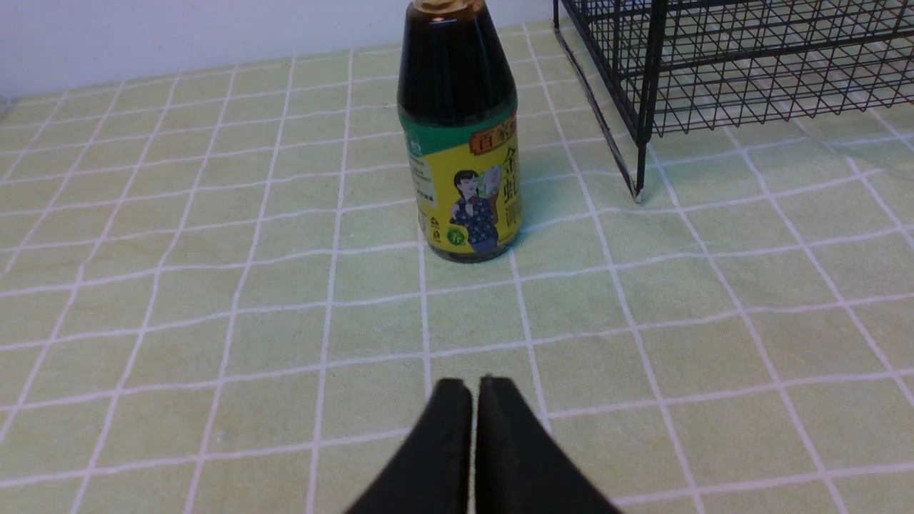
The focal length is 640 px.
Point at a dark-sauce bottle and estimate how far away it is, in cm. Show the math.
Position in the image: (460, 135)
Endpoints: (403, 133), (516, 128)
Span in the image = √((516 - 403)² + (133 - 128)²) = 113 px
Real span ≈ 5.1 cm
Depth = focal length × real span / span in the image = 640 × 5.1 / 113 = 28.9 cm
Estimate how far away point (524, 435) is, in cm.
9.2
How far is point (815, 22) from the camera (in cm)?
47.4
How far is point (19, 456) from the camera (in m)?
0.274
